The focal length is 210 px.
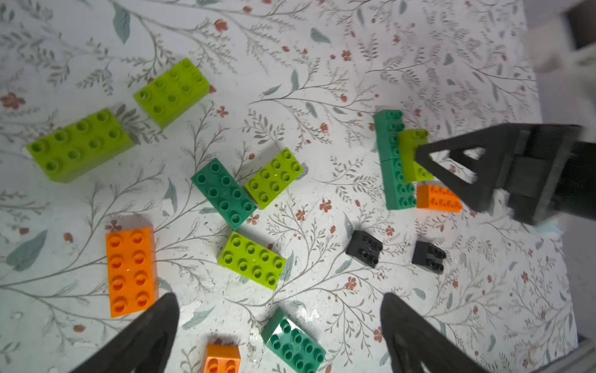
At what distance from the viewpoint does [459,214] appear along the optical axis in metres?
0.370

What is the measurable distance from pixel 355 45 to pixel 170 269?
357 millimetres

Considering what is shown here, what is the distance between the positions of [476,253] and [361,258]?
25.2 centimetres

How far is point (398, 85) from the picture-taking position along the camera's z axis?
0.337 metres

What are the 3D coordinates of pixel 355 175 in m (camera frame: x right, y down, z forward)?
(0.074, -0.014, 0.288)

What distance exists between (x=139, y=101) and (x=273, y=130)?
13.3 centimetres

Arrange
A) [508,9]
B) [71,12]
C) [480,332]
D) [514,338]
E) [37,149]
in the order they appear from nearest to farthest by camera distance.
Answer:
[37,149] < [71,12] < [480,332] < [514,338] < [508,9]

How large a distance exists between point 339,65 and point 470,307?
1.324 ft

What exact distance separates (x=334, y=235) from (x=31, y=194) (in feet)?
0.960

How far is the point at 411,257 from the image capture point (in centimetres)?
31.8

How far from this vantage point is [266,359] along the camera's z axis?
22.4 cm

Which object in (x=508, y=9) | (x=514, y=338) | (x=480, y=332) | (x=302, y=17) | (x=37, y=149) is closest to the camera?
(x=37, y=149)

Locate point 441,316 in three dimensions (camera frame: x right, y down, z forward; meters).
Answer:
(0.210, 0.180, 0.332)

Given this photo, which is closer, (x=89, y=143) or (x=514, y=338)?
(x=89, y=143)

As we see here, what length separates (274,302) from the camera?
9.11 inches

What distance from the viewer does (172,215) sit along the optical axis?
7.87 inches

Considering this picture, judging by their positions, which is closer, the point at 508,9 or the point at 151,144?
the point at 151,144

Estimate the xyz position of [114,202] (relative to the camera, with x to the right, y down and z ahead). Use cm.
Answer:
(-16.8, 1.4, 18.2)

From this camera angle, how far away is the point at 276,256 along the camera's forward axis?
0.714 ft

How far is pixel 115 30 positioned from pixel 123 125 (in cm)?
9.1

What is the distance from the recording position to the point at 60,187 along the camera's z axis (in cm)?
16.7

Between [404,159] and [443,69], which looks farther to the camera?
[443,69]

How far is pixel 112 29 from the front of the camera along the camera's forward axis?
193mm
